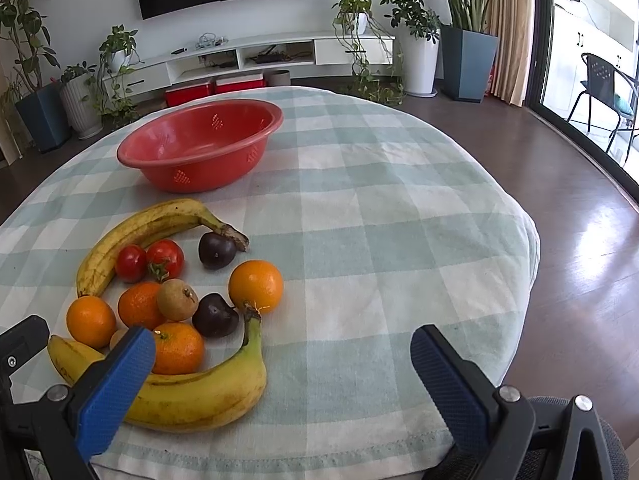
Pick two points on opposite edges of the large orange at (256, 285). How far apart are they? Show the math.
Physical span ≈ 3.5 cm
Edges: (229, 283), (283, 288)
Apparent span = √((283 - 229)² + (288 - 283)²) = 54 px
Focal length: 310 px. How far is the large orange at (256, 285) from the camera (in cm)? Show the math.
Depth = focal length × physical span / apparent span = 310 × 3.5 / 54 = 20.1 cm
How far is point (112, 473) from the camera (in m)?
0.120
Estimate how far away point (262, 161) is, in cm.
36.1
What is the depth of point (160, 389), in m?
0.137
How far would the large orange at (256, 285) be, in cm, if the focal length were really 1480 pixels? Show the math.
Depth = focal length × physical span / apparent span = 1480 × 3.5 / 54 = 95.9 cm
